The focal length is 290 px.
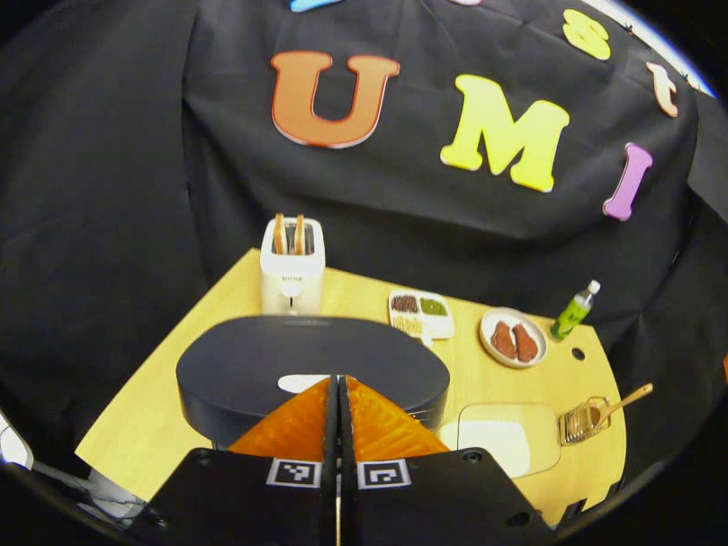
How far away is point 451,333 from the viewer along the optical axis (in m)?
0.60

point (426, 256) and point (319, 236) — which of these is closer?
point (319, 236)

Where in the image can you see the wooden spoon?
[628, 398]

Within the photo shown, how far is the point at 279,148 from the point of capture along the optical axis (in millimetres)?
651

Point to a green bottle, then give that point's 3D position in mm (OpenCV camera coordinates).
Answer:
(574, 309), at (517, 106, 560)

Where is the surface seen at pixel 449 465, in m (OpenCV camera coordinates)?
(0.027, 0.066, 0.065)

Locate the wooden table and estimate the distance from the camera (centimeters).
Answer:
[151, 422], 29.9 centimeters

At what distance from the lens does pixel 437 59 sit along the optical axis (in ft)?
1.58

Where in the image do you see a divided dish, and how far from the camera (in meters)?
[421, 314], 0.639 meters

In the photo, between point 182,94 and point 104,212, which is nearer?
point 104,212

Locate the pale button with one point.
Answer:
(300, 383)

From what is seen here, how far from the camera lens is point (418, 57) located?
19.09 inches

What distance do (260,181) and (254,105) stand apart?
0.792 feet

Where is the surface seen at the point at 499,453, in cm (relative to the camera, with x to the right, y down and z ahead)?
(23.1, 34.2, 34.6)

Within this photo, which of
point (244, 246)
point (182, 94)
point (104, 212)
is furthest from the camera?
point (244, 246)

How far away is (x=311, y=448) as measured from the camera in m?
0.08

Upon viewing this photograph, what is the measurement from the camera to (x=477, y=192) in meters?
0.68

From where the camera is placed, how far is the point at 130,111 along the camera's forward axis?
16.01 inches

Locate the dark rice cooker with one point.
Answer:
(241, 368)

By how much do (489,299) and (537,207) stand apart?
1.177 ft

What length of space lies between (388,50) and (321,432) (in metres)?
0.78

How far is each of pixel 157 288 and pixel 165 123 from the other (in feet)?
1.81

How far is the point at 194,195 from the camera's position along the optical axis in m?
0.72
